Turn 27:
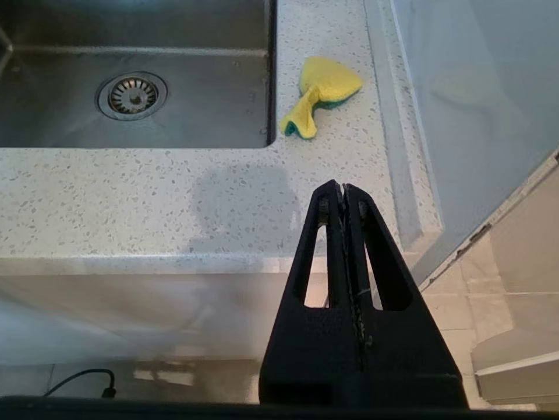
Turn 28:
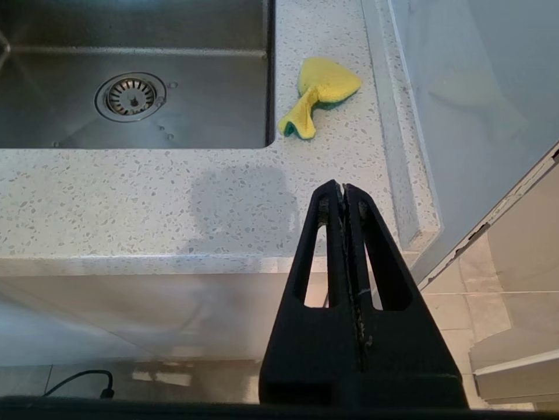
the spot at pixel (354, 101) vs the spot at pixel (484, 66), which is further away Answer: the spot at pixel (354, 101)
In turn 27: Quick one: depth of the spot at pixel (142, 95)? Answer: 67.1 centimetres
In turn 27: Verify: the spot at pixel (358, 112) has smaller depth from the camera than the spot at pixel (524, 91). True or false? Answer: false
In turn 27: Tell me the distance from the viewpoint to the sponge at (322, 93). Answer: 34.3 centimetres
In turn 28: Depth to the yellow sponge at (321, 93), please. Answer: 34.5 centimetres
